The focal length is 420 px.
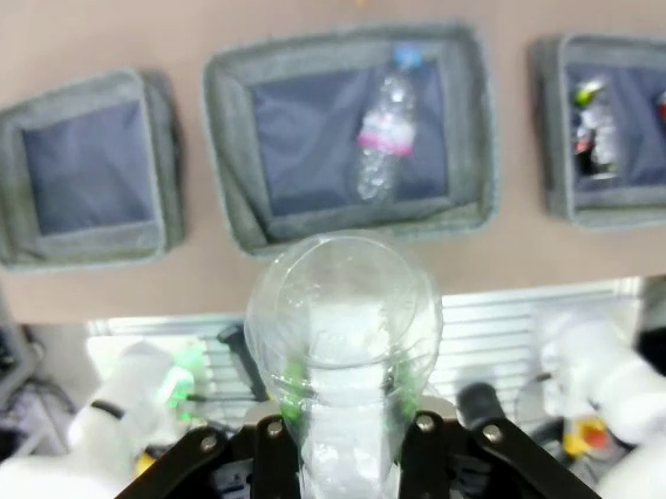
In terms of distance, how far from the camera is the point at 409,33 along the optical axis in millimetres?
396

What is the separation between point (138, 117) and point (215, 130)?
0.14m

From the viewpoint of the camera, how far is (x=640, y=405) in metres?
0.45

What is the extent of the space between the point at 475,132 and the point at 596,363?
1.373 feet

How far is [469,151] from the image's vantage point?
46.7 cm

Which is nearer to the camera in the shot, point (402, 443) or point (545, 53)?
point (402, 443)

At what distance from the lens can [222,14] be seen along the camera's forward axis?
0.45m

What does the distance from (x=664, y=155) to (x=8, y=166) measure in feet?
3.02

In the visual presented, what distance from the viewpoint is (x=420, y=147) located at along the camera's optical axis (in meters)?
0.47

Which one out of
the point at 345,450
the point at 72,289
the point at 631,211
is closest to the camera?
the point at 345,450

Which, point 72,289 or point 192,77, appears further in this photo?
point 72,289

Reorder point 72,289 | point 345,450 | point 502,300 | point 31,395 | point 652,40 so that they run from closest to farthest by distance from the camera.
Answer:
point 345,450, point 652,40, point 72,289, point 502,300, point 31,395

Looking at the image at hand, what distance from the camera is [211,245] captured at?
0.53 meters

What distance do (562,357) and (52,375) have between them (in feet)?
6.72

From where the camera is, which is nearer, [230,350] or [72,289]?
[72,289]

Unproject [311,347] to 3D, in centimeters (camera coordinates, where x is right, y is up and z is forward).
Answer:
(-0.5, -2.1, 9.3)

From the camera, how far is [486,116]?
404 mm

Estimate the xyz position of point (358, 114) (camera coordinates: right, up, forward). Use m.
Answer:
(0.029, 0.153, 0.469)

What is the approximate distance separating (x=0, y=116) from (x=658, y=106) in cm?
87.5

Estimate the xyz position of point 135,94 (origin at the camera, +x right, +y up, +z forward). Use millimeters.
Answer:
(-240, 192, 465)

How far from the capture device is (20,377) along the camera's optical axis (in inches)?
56.55

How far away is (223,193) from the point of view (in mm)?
421

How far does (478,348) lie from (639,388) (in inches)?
11.83
